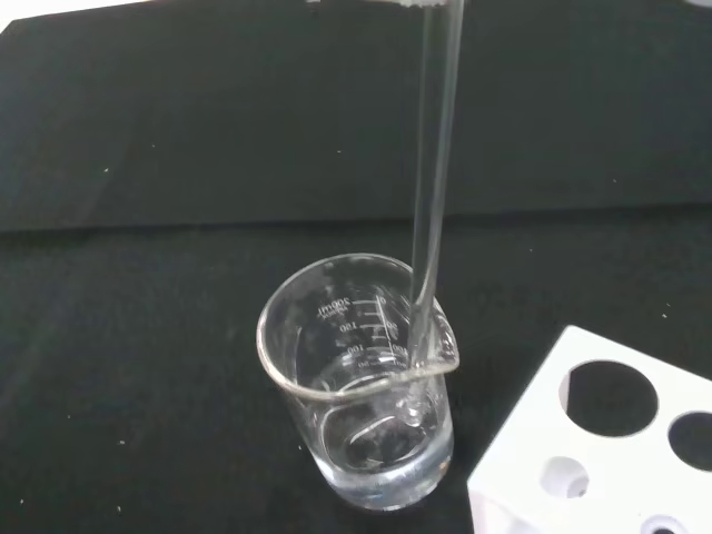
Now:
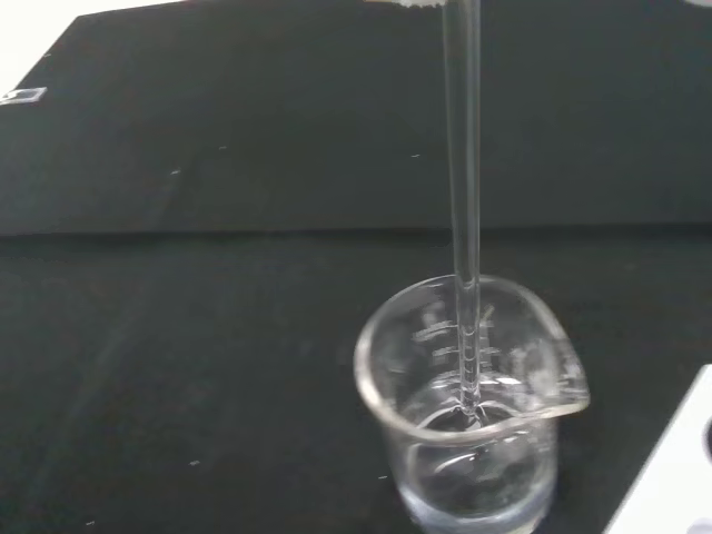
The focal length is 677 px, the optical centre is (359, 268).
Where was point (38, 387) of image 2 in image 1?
out of view
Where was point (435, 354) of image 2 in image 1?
[340, 331]
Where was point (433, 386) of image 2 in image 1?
[341, 363]
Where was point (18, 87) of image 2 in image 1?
out of view
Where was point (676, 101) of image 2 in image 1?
[579, 96]
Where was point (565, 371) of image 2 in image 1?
[446, 337]
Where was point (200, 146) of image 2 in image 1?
[132, 142]
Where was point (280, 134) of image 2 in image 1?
[211, 129]
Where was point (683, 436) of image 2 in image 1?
[542, 389]
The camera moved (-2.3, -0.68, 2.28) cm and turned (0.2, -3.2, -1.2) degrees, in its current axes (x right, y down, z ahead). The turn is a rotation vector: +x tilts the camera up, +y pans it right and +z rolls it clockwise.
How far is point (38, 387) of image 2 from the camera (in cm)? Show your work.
Match in image 1: out of view, so can't triangulate
Estimated depth ~ 38.4 cm
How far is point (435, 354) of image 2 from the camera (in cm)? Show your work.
Match in image 1: (340, 331)
Lens distortion: small
With the camera's turn undone = (340, 331) rotated by (-0.2, 3.2, 1.2) degrees = (376, 333)
Disparity in x = 376 - 435 = -59 px
Pixels from centre = 376 - 359 = 17 px
Depth = (focal length * move right - pixels from centre * move ahead) / disparity = (677 * (-2.3) - 17 * 2.28) / (-59) = (-1557.1 - 38.76) / (-59) = -1595.86 / (-59) = 27.0 cm
